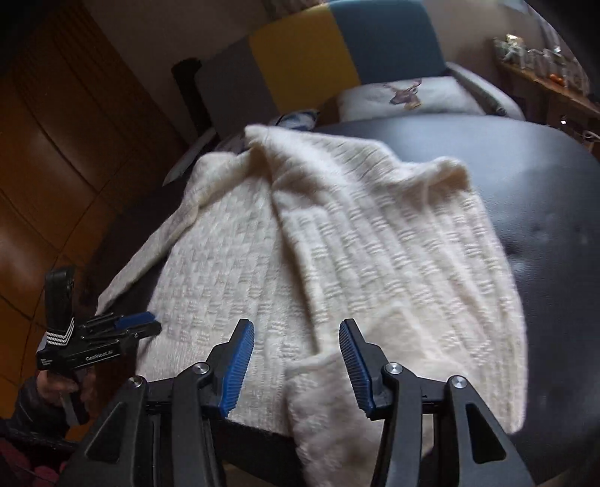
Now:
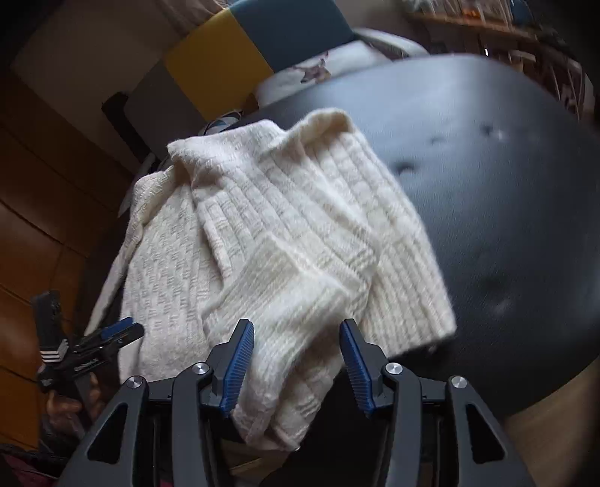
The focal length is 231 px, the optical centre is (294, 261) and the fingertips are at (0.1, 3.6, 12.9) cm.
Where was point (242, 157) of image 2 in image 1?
[346, 176]
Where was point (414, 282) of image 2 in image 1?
[508, 381]
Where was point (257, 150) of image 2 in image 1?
[371, 176]
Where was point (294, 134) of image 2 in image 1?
[422, 177]
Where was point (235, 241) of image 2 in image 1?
[335, 280]
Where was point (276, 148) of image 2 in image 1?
[398, 184]
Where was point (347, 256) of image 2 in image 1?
[472, 348]
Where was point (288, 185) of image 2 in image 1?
[408, 235]
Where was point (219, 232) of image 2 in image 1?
[314, 261]
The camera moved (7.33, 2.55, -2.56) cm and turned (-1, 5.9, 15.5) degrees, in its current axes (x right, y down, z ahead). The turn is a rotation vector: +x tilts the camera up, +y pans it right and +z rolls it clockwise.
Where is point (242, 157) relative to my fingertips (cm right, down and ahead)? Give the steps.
In image 1: (346, 176)
Lens distortion: too large to triangulate
Depth ≈ 26.1 cm
Right of the camera ≈ -6.5 cm
Down from the camera ≈ -12.9 cm
Offset = (right, down, depth) − fingertips = (-6.5, -12.9, 26.1) − (0.1, 3.6, 12.9) = (-6.6, -16.5, 13.2) cm
Between the fingers? no
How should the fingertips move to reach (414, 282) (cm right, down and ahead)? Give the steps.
In image 1: (508, 381)
Lens distortion: too large to triangulate
Depth ≈ 13.1 cm
Right of the camera ≈ 7.5 cm
Down from the camera ≈ 1.3 cm
Offset = (right, down, depth) − fingertips = (7.5, 1.3, 13.1) − (0.1, 3.6, 12.9) = (7.4, -2.3, 0.2) cm
Between the fingers? no
